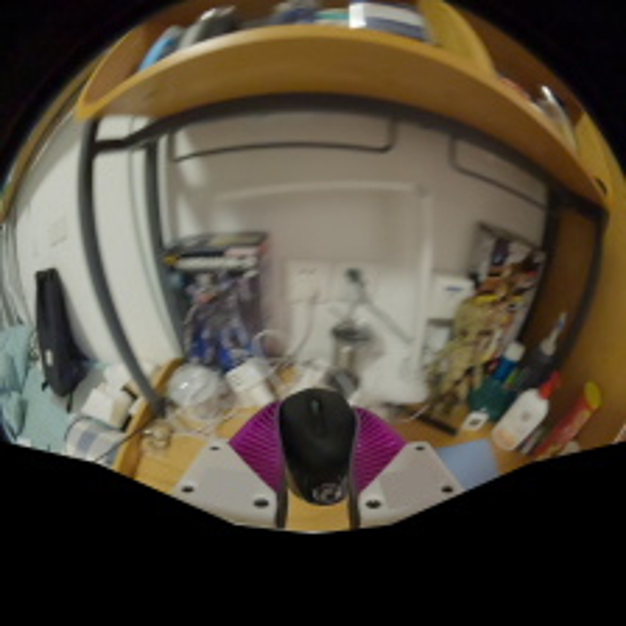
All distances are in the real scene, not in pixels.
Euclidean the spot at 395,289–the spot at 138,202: 58.1 cm
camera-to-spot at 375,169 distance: 36.3 cm
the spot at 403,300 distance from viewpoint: 49.6 cm
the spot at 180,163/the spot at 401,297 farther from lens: the spot at 401,297
